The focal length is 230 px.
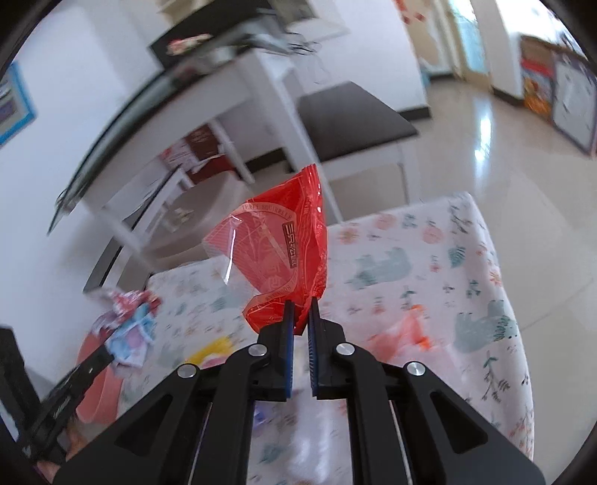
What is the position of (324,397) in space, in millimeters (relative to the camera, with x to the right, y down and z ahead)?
(9, 50, 65)

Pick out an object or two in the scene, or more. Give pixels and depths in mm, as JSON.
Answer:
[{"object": "floral tablecloth", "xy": [440, 269], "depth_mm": 186}, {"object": "red wrapper", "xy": [284, 254], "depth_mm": 123}]

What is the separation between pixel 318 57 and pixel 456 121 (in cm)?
107.2

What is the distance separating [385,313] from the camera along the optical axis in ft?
0.612

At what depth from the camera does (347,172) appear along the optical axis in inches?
19.36

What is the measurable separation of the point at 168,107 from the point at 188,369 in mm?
438

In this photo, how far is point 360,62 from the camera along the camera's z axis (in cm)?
105.2

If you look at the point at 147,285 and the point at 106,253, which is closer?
the point at 147,285

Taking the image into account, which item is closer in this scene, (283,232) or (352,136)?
(283,232)

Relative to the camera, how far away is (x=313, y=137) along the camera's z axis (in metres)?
0.571

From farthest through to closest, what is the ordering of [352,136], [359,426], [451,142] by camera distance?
[451,142], [352,136], [359,426]

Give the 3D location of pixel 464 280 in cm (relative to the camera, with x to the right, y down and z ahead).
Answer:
(15.0, 3.1, 16.7)

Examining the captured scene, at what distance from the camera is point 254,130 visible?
1.457 m

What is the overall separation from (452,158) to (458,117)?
26.45 inches

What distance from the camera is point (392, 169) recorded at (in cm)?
110.1

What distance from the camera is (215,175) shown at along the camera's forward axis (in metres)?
0.627

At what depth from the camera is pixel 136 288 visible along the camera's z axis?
3.538 ft

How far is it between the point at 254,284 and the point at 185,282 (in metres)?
0.244
